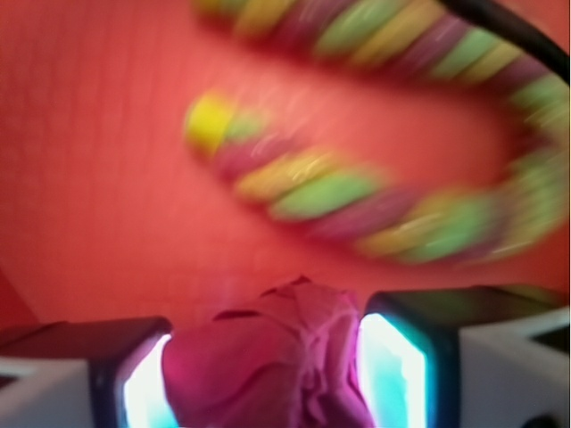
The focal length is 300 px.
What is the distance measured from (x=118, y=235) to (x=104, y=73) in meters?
0.06

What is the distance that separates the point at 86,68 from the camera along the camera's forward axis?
4.06 inches

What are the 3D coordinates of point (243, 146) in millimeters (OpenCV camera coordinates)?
(-9, -23, 96)

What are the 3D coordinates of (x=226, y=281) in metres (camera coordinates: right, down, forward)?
(-0.016, 0.022, 0.101)

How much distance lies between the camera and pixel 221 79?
100 millimetres

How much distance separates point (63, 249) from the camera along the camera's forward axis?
104mm

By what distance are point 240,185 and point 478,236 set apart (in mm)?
80

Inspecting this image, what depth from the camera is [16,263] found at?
0.10 meters

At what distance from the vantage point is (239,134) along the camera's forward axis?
96 mm

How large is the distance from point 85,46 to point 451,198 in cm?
14.1

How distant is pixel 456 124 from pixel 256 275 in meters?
0.09

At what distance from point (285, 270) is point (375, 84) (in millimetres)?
70

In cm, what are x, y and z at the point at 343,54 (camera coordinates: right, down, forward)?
(2.4, -5.4, 9.5)

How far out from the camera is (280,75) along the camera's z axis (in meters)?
0.10

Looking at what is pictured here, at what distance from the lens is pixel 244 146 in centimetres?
9.6

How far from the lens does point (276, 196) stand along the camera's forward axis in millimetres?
96

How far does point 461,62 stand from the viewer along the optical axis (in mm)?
90
